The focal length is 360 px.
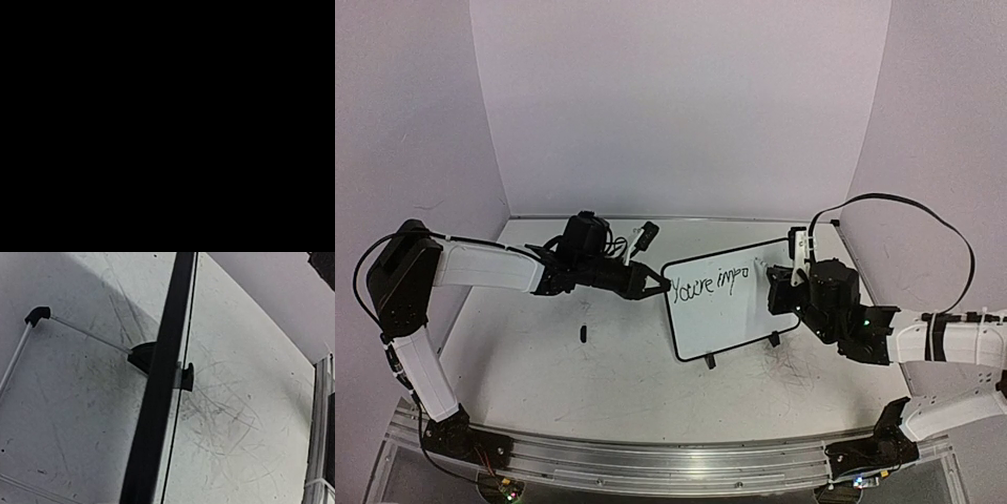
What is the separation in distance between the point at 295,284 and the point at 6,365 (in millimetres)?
516

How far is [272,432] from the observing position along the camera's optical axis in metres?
0.452

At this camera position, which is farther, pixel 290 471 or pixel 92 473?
pixel 290 471

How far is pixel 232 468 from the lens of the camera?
1.222ft

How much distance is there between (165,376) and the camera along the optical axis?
79 millimetres

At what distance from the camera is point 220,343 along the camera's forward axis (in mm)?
477

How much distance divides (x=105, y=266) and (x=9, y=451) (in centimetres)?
25.5

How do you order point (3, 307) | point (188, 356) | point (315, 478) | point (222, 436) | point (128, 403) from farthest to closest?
point (315, 478) > point (188, 356) > point (222, 436) > point (128, 403) > point (3, 307)

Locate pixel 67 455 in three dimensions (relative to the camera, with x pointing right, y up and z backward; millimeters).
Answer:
(-75, -59, -265)

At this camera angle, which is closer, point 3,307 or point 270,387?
point 3,307

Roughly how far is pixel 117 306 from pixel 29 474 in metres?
0.211

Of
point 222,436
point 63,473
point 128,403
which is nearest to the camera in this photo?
point 63,473

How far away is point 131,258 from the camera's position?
0.449 m

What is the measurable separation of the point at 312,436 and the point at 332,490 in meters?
0.095

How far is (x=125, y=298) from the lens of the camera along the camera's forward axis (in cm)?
40.1

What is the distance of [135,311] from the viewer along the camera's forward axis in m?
0.400

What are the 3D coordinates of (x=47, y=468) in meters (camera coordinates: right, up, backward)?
(-0.087, -0.066, -0.249)

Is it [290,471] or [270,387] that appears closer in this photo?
[290,471]

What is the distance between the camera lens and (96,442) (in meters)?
0.286

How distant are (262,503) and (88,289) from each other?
0.297m

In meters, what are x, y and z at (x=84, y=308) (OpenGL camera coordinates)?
(-0.083, 0.069, -0.354)

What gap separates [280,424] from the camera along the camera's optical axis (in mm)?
474

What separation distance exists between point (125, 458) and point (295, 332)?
48.1 cm
